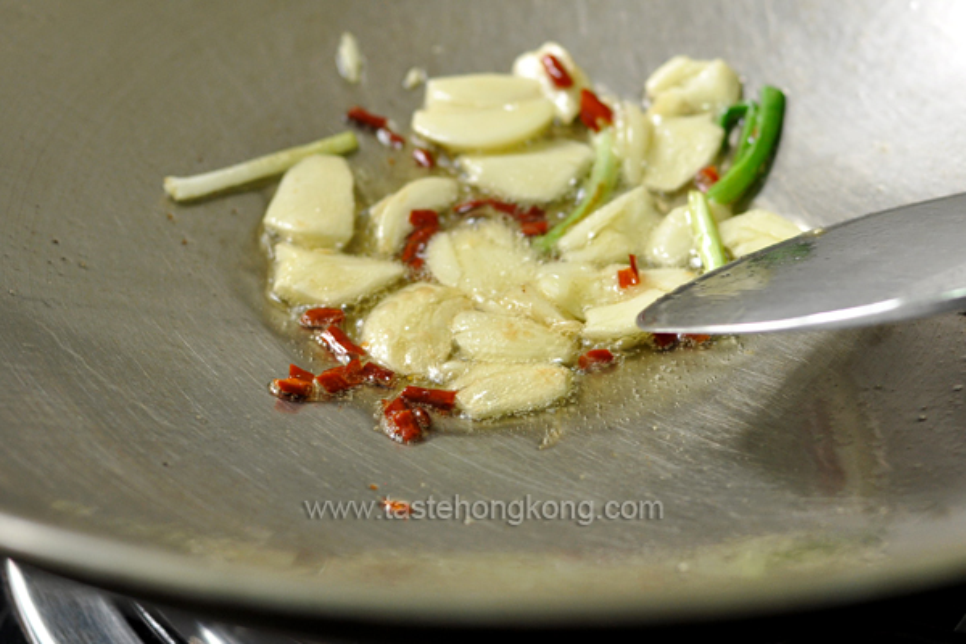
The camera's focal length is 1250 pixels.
1. Looking at this photo, what's the depth of the sliced garlic clove seen at (483, 124) (cm)?
The sliced garlic clove seen at (483, 124) sits about 24.6 cm away.
2. What distance is the green onion piece seen at (255, 168) from the camera at (cm)?
23.8 cm.
3. Could you estimate how far pixel (177, 161) is from the camera (cm)?
Looks like 23.5 cm.
4. depth of pixel (155, 2)
[cm]
Roughly 25.0 cm from the viewpoint.
5. Is distance camera to pixel (340, 99) smaller than 36 cm?
Yes.
